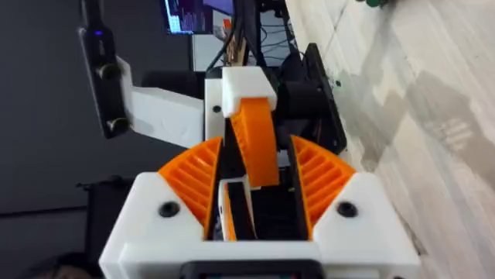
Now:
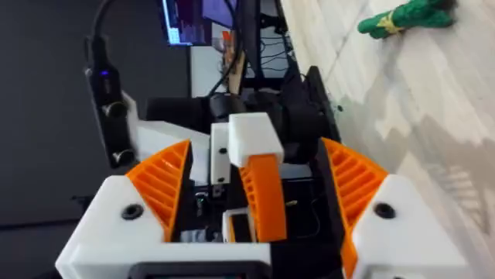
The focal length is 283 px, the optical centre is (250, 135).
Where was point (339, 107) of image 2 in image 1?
[336, 82]
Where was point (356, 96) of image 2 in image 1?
[354, 67]
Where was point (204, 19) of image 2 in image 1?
[205, 7]
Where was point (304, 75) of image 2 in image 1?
[303, 53]
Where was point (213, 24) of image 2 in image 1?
[214, 11]
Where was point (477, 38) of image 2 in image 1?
out of view
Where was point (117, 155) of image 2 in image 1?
[111, 123]
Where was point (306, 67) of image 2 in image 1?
[305, 44]
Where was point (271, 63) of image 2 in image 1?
[273, 51]
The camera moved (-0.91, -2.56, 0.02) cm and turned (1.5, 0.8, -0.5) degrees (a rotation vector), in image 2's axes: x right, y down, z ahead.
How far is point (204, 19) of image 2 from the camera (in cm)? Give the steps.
Match in image 1: (205, 7)
Lens distortion: small
Corrected for the turn = (205, 7) rotated by (-1.5, -0.8, 0.5) degrees = (203, 15)
Shift in y = 15 − 19 = -4 px, too small to triangulate
Depth ≈ 152.8 cm
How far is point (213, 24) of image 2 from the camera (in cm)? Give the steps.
Match in image 1: (214, 11)
Lens distortion: small
Corrected for the turn = (214, 11) rotated by (-1.5, -0.8, 0.5) degrees = (211, 19)
Shift in y = 19 − 24 = -5 px, too small to triangulate
Depth ≈ 158.0 cm
